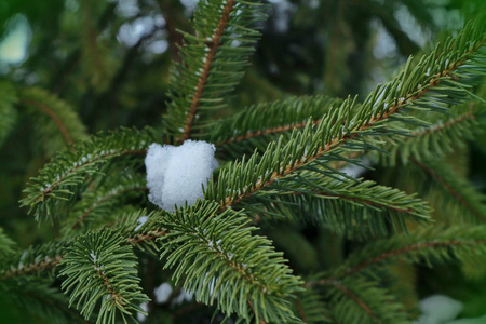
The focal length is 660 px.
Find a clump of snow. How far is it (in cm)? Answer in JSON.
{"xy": [178, 172], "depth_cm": 34.9}
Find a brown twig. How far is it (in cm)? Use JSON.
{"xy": [393, 255], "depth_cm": 45.3}
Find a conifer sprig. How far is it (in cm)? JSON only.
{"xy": [340, 205], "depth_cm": 37.3}
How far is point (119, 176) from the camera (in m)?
0.389
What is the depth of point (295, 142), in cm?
31.9
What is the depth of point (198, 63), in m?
0.381
